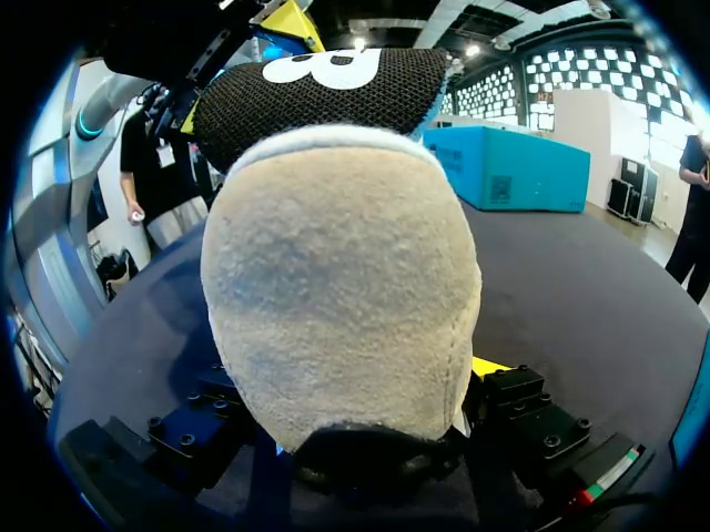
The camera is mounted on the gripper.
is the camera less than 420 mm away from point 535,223 Yep
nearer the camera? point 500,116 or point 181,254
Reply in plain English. Point 181,254, I think.
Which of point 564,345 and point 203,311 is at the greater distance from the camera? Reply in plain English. The farther one is point 203,311.
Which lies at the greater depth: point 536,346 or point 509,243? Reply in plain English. Point 509,243 is further away.
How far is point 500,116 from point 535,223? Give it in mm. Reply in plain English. About 5365 mm.
